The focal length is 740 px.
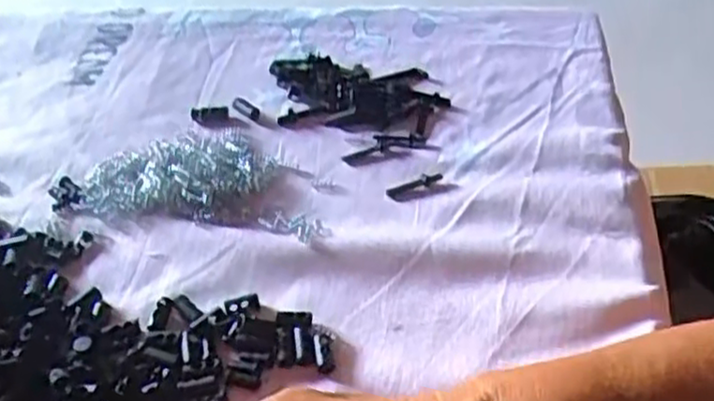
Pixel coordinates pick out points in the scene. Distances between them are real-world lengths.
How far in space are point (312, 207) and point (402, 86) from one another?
12.3cm

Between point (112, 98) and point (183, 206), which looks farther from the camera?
point (112, 98)

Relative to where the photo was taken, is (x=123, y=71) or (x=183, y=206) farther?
(x=123, y=71)

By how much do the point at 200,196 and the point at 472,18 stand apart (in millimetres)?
263

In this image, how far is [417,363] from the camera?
35.5 centimetres

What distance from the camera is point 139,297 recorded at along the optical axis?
1.305ft

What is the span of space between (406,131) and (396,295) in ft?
0.423

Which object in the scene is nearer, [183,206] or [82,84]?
[183,206]

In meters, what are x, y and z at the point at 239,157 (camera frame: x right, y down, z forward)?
(-0.073, -0.027, 0.458)

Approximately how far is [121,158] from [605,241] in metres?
0.297

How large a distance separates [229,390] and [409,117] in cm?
21.7

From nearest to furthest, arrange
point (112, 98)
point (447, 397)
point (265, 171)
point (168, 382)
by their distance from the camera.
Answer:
point (447, 397) < point (168, 382) < point (265, 171) < point (112, 98)

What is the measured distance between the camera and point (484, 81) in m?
0.507

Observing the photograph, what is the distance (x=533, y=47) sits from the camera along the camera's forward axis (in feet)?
1.746

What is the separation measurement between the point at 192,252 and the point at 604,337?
22.3 cm

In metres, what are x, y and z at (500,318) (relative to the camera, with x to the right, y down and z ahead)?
(0.072, 0.059, 0.370)

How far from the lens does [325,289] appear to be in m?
0.389

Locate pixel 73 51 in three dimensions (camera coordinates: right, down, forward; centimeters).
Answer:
(-21.7, -11.4, 56.4)

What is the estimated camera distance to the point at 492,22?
0.555 m

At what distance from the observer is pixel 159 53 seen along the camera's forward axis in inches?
21.97

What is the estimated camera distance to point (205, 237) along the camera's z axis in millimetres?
417

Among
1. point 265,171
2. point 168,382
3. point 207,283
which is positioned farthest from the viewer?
point 265,171

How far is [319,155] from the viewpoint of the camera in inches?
18.18
